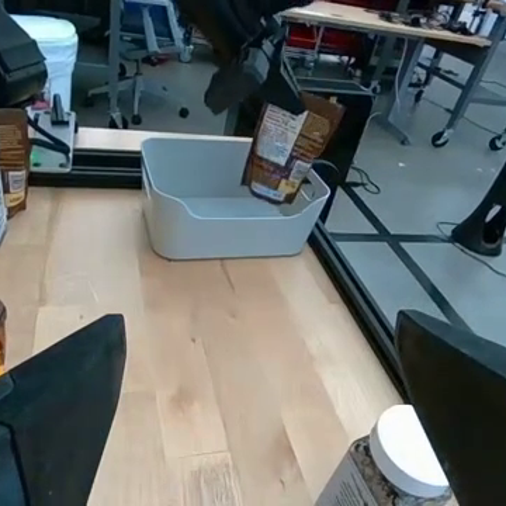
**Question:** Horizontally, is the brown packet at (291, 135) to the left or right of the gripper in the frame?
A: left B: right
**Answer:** B

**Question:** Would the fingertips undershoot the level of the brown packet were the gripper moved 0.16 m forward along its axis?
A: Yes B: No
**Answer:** A

